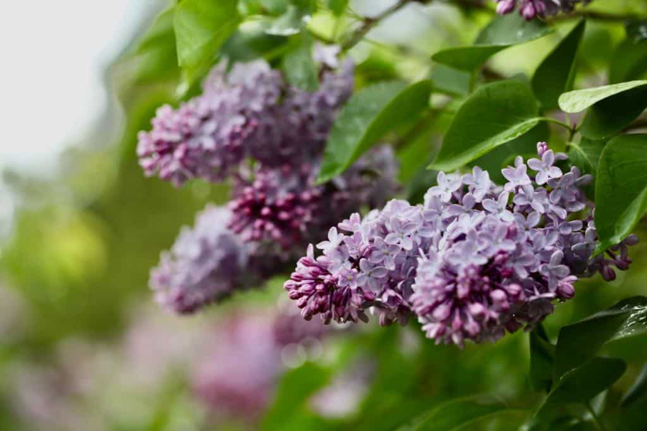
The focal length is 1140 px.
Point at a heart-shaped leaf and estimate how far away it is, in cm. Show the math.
Pixel: (487, 122)
Endpoints: (430, 166), (531, 90)
Apparent span = √((531 − 430)² + (166 − 90)²) = 126 px
Physical span ≈ 5.1 cm
Distance = focal length × physical span ÷ apparent span = 1140 × 5.1 ÷ 126 = 46.1 cm
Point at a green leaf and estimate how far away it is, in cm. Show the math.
Pixel: (370, 122)
Endpoints: (317, 179), (427, 80)
Apparent span = √((427 − 317)² + (179 − 80)²) = 148 px
Physical span ≈ 6.8 cm
Distance = focal length × physical span ÷ apparent span = 1140 × 6.8 ÷ 148 = 52.4 cm
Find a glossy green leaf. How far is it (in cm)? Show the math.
Pixel: (492, 42)
Endpoints: (438, 61), (541, 21)
Apparent span = √((541 − 438)² + (61 − 21)²) = 110 px
Physical span ≈ 4.8 cm
Distance = focal length × physical span ÷ apparent span = 1140 × 4.8 ÷ 110 = 49.7 cm
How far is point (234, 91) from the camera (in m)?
0.53
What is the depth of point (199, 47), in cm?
51.5
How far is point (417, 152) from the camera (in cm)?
65.2
